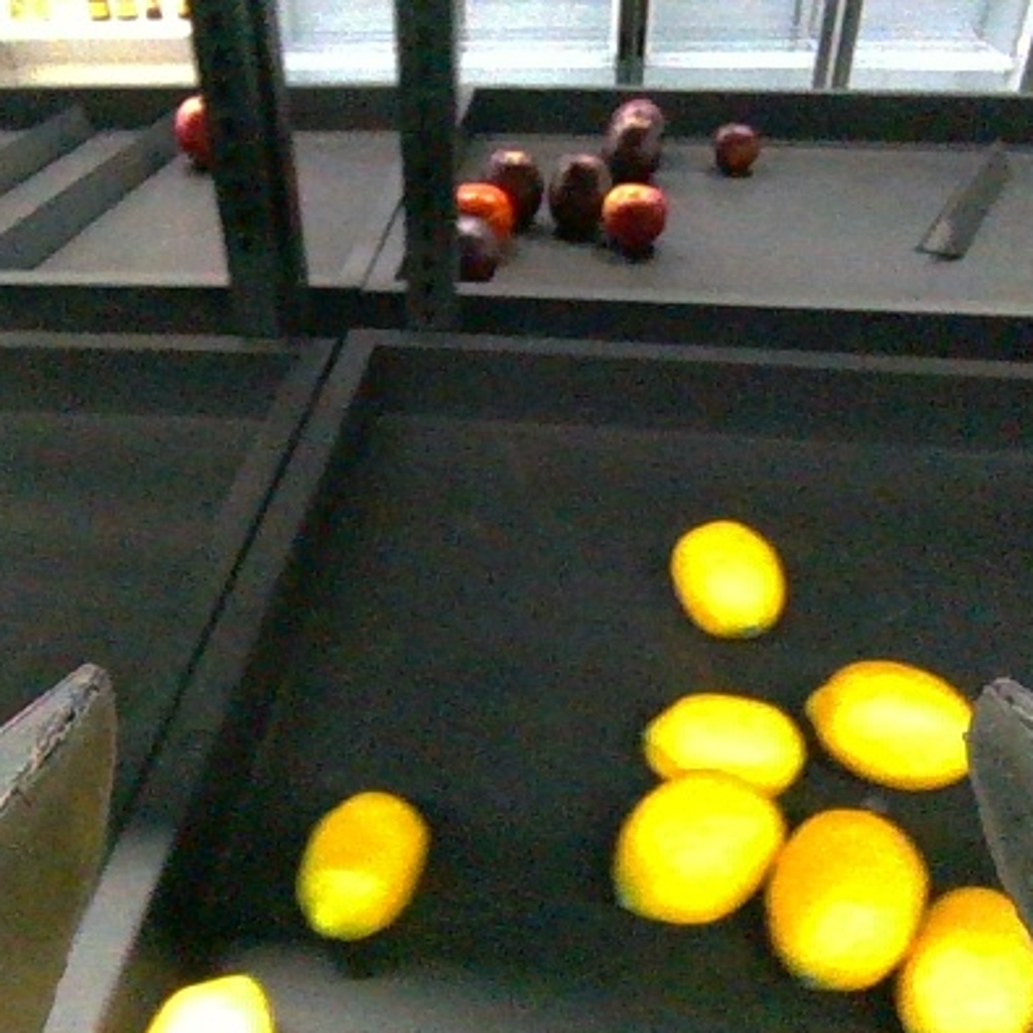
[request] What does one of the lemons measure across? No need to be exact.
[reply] About 6cm, judging by the image.
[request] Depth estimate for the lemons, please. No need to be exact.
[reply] It's 51cm away.
